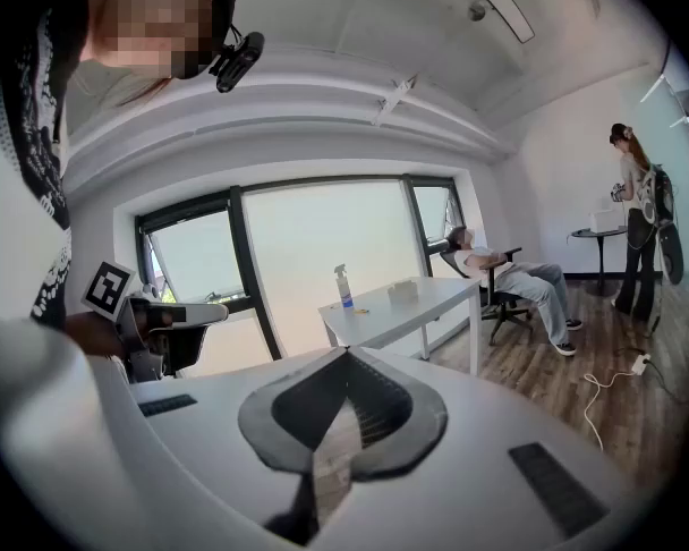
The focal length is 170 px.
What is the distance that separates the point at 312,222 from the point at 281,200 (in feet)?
1.046

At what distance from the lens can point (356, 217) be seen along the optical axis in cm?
152.2

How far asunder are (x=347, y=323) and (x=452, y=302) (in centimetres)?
49.2

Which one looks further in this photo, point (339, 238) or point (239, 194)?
point (339, 238)

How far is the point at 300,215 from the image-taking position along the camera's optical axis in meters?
1.359

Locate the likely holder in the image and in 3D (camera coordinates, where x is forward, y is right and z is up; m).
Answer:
(403, 288), at (0.826, 0.295, -0.066)

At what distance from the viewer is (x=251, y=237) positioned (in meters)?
1.220

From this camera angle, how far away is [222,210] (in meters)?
1.112

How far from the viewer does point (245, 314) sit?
1.207 metres

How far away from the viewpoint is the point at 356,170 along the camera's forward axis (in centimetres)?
136.3

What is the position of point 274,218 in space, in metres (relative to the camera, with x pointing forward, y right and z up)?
(1.291, -0.564, 0.458)

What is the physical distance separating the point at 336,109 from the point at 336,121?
0.509 ft

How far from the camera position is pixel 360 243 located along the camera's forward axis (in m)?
1.540

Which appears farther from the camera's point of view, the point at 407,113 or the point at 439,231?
the point at 439,231

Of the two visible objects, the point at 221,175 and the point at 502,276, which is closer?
the point at 221,175

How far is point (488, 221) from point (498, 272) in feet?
3.433

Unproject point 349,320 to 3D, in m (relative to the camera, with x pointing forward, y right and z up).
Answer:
(0.775, 0.023, -0.205)

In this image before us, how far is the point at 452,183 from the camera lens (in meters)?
1.869
